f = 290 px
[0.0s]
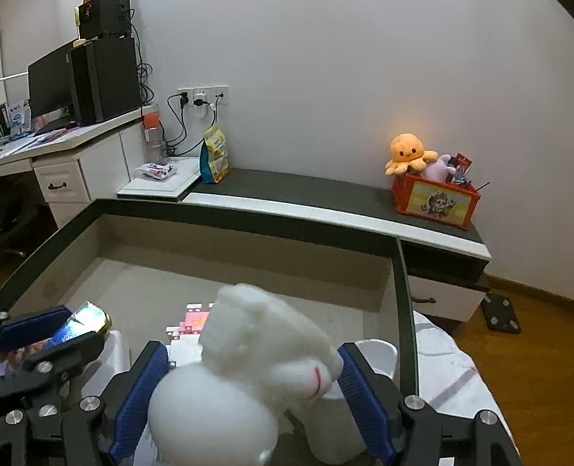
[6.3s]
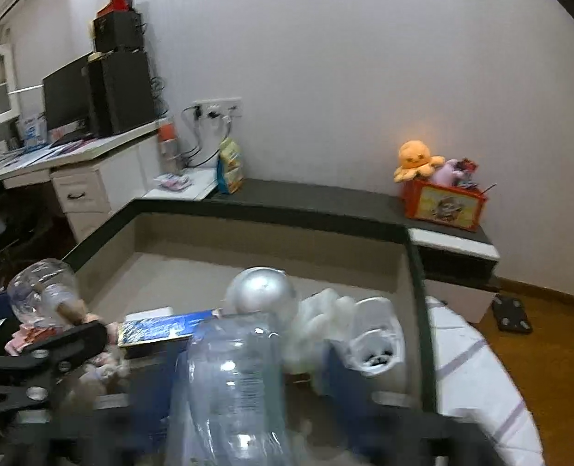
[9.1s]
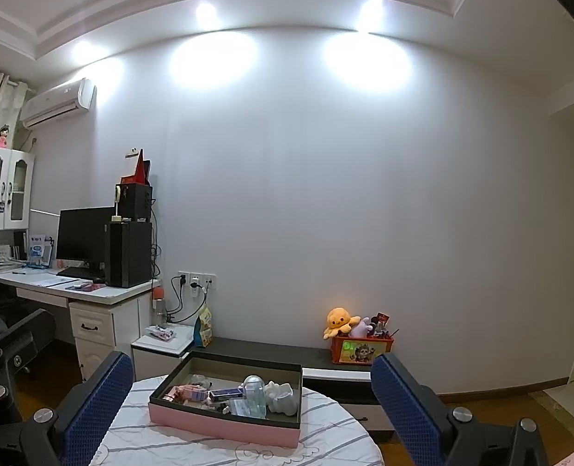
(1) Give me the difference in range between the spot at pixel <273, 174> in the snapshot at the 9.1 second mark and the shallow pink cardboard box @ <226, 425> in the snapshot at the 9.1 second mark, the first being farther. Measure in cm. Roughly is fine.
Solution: 122
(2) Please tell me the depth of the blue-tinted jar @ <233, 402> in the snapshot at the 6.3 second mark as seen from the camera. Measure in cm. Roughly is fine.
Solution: 9
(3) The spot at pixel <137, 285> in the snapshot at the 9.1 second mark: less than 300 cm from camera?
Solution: yes
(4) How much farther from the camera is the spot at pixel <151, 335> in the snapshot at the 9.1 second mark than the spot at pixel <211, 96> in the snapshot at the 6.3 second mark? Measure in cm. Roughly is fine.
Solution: 24
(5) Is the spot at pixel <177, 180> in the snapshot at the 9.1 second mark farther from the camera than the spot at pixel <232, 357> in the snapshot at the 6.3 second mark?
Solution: yes
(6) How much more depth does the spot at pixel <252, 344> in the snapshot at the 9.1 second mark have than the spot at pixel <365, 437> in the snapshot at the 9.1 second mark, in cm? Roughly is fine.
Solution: 111
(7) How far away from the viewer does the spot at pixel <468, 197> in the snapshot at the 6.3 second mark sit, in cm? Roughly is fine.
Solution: 90
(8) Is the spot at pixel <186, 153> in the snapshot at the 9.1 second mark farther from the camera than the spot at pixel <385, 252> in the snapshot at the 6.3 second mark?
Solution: yes
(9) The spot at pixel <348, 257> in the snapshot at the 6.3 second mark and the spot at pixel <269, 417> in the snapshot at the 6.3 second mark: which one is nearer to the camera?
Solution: spot at pixel <269, 417> in the snapshot at the 6.3 second mark
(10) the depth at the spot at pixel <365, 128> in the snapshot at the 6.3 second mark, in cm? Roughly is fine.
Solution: 108
